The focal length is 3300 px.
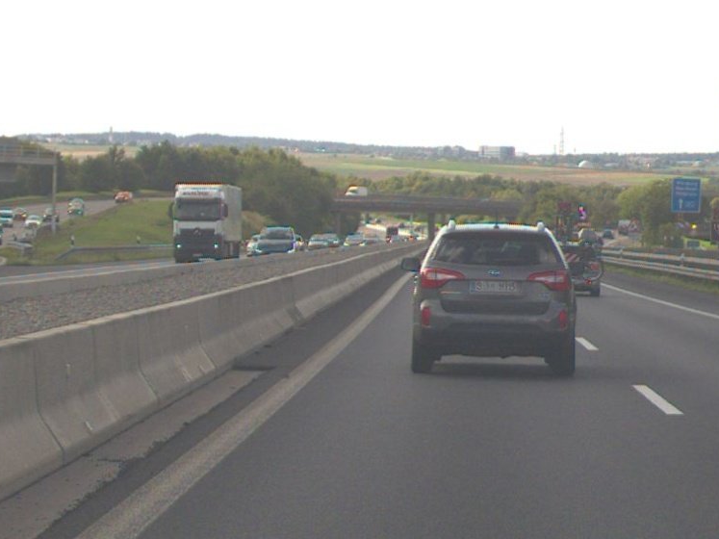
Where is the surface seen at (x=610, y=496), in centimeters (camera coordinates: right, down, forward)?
(151, 136, 1985)

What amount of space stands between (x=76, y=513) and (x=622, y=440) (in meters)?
7.65

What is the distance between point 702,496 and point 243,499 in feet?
9.11

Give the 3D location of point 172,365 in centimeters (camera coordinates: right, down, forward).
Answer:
(-165, 85, 2945)

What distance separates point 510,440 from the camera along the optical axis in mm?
25367

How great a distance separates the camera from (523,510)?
1887 centimetres

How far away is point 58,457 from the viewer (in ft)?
67.5

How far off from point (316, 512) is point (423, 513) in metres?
0.62

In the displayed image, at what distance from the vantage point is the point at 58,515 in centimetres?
1863

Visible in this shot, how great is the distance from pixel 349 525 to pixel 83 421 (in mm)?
5022

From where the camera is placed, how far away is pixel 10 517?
1808cm

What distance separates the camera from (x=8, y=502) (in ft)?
59.4

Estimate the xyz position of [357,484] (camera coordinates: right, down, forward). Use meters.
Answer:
(-0.01, 1.32, 20.40)

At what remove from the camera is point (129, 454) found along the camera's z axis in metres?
23.7

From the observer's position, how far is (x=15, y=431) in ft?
64.5

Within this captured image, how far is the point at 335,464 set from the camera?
22462 millimetres
